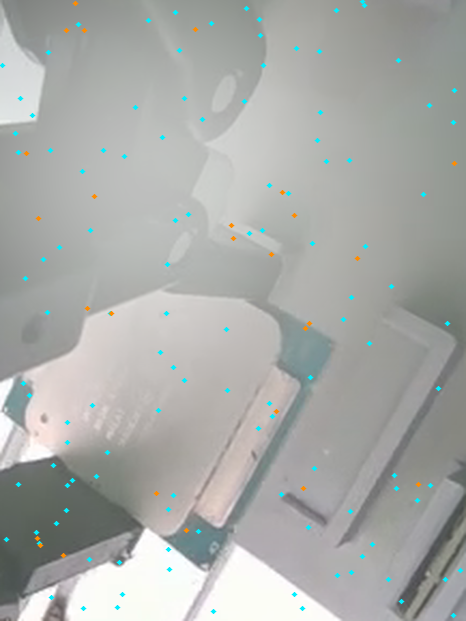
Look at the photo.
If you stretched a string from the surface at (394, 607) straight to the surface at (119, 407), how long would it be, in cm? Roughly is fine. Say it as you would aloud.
Eight centimetres
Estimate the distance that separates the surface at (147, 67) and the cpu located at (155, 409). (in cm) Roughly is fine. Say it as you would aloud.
Six centimetres
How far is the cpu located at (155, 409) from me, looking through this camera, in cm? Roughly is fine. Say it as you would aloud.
Fifteen centimetres
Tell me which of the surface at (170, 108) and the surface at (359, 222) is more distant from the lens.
The surface at (359, 222)
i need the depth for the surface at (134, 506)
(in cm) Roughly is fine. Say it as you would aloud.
Fifteen centimetres
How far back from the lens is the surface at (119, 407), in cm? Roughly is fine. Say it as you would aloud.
Fifteen centimetres
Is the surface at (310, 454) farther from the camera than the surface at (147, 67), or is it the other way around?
The surface at (310, 454)
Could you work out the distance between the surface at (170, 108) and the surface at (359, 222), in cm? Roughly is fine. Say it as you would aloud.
Twelve centimetres
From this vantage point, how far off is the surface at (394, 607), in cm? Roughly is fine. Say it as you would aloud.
Eighteen centimetres
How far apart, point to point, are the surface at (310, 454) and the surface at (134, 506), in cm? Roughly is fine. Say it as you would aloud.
Seven centimetres
